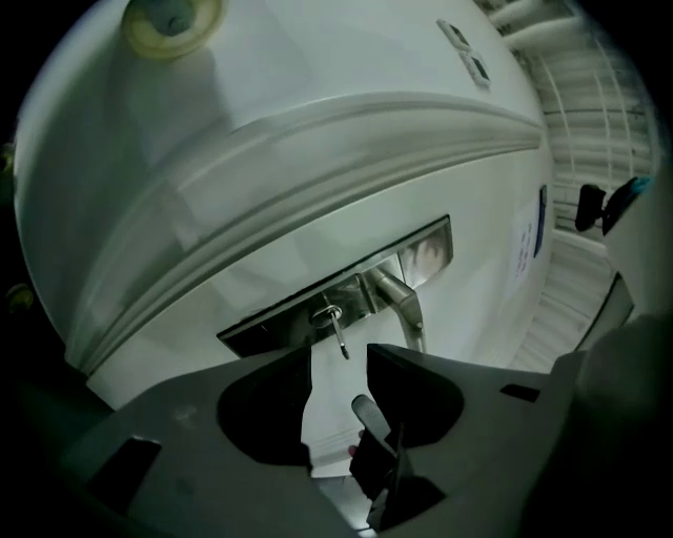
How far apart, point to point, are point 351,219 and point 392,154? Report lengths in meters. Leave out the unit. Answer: 0.094
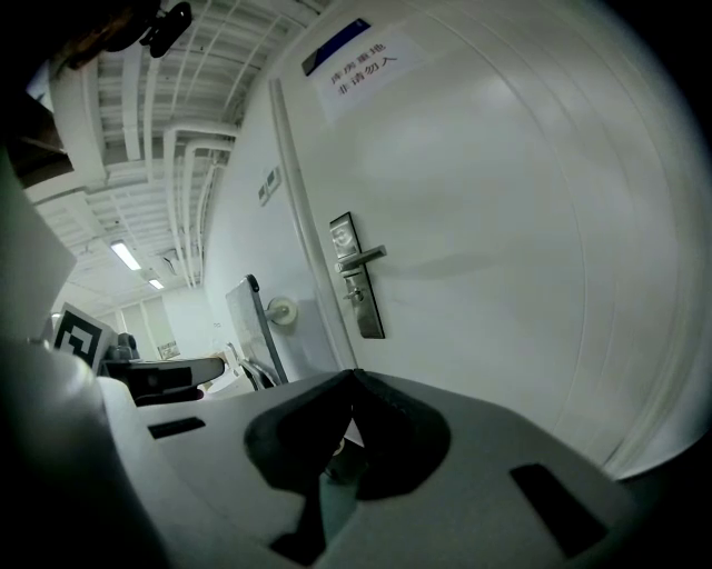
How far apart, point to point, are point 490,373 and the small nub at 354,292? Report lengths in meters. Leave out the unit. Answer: 0.366
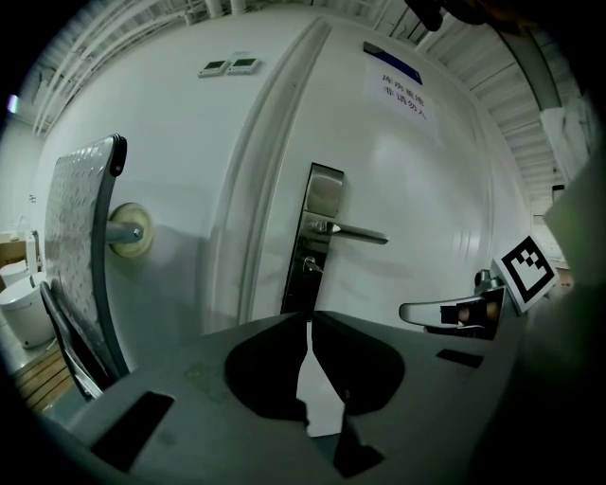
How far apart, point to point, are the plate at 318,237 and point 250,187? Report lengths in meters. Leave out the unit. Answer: 0.169
